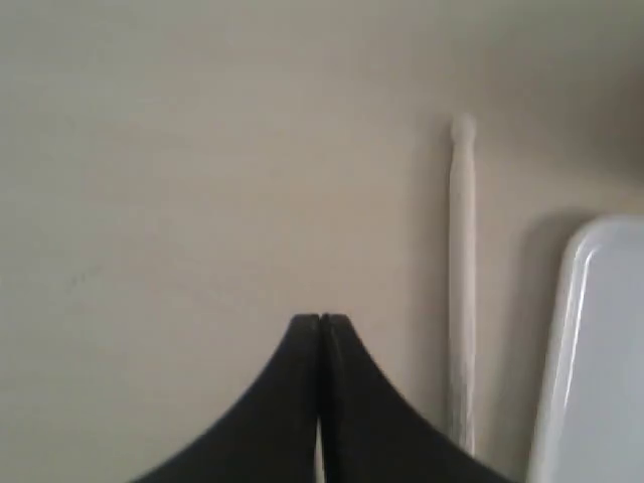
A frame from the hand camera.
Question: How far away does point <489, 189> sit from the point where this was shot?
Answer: Depth: 29.7 centimeters.

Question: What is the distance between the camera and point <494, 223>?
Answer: 29.3 centimeters or so.

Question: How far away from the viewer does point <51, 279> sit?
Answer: It's roughly 27.5 centimeters from the lens.

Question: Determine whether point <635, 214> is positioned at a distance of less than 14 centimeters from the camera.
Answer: nope

